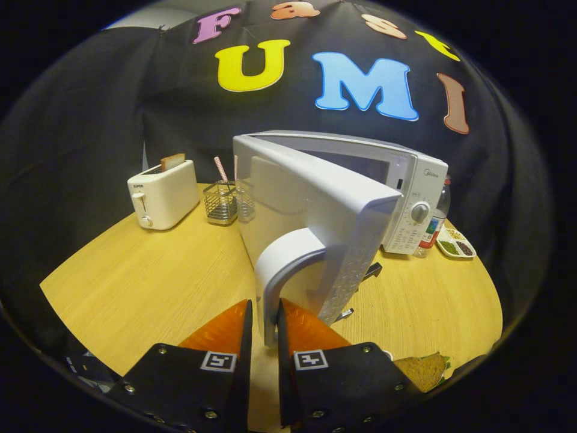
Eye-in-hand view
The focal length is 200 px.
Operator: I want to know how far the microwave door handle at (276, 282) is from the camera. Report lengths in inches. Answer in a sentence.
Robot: The z-distance from the camera to the microwave door handle at (276, 282) is 4.1 inches.
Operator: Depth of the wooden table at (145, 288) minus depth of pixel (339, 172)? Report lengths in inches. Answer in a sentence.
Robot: The difference in camera distance, the wooden table at (145, 288) minus pixel (339, 172), is 6.0 inches.
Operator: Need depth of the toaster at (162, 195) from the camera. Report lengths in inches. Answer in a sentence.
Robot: The toaster at (162, 195) appears at a camera distance of 16.1 inches.
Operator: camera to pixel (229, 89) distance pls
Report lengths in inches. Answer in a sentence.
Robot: Pixel (229, 89) sits 22.9 inches from the camera.
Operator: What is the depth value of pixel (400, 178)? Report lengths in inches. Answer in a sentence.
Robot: From where the picture was taken, pixel (400, 178) is about 12.3 inches away.
